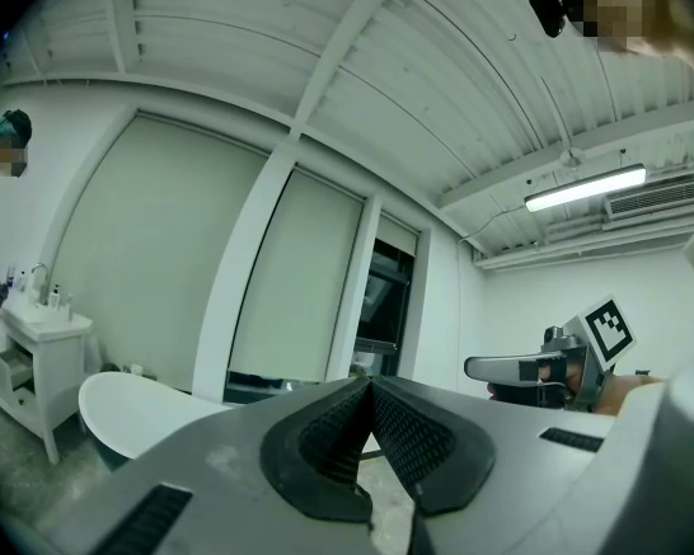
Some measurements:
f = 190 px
[request] Is the separation between the spot at pixel 204,286 and the camera under 60 cm? Reply YES or NO.
[reply] NO
[request] Which is further off, the spot at pixel 449,151 or the spot at pixel 503,311?
[reply] The spot at pixel 503,311
[request] Order the spot at pixel 441,296 and the spot at pixel 272,249 by distance to the camera: which is closest?
[reply] The spot at pixel 272,249
[request] Could you estimate how far the spot at pixel 277,343 is from the camera?
[reply] About 143 cm
[request] What distance is the spot at pixel 442,337 from the camera at?
[reply] About 201 cm
[request] Using depth, how far is the spot at pixel 449,151 from the spot at pixel 277,343?
[reply] About 223 cm
